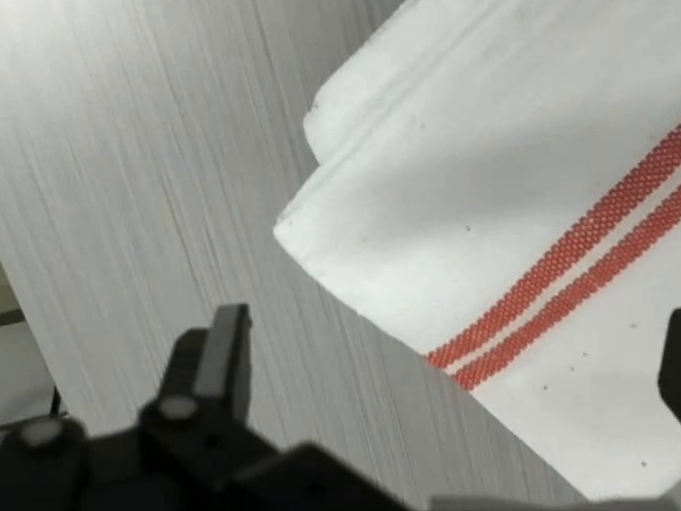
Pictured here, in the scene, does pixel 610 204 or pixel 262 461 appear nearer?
pixel 262 461

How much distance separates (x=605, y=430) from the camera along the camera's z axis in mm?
290

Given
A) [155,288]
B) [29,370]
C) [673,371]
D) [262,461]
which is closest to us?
[262,461]

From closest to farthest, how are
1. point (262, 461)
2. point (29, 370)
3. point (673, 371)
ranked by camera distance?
point (262, 461) → point (673, 371) → point (29, 370)

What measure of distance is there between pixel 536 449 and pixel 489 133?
12.5cm

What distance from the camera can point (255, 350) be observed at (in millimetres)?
280

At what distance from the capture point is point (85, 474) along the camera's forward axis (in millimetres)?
101

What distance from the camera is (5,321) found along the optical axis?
3.898ft

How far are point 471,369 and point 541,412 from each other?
0.117 ft

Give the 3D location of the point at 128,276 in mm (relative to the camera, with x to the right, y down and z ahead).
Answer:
(-76, 7, 268)

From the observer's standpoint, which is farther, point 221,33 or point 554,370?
point 554,370

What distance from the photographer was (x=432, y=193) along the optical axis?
0.253 m

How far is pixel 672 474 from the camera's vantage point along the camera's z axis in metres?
0.293

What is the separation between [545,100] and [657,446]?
14.2 centimetres

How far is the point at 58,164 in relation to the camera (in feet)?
0.828

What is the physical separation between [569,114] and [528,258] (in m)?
0.049

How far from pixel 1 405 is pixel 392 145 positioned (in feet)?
2.815

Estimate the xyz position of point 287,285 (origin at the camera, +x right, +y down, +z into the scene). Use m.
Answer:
(-0.019, 0.011, 0.269)

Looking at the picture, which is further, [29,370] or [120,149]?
[29,370]

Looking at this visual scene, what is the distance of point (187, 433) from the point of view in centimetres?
10.9

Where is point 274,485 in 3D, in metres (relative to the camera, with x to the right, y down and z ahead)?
(-0.008, 0.028, 0.091)

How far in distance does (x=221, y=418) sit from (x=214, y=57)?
154 millimetres

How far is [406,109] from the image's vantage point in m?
0.242
